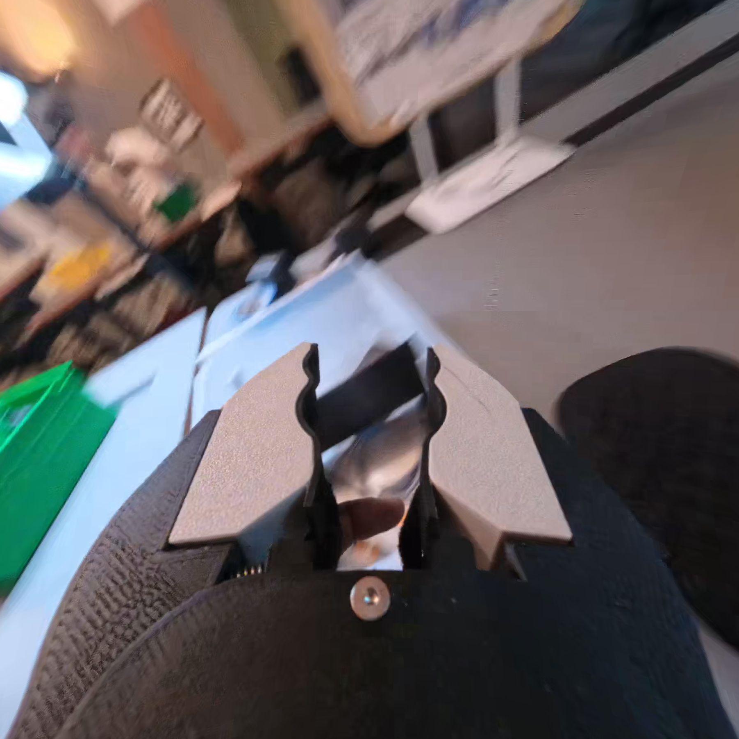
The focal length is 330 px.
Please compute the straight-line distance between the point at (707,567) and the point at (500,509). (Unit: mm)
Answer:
190
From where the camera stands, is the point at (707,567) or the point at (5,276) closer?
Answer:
point at (707,567)
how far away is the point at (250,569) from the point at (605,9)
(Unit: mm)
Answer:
5019
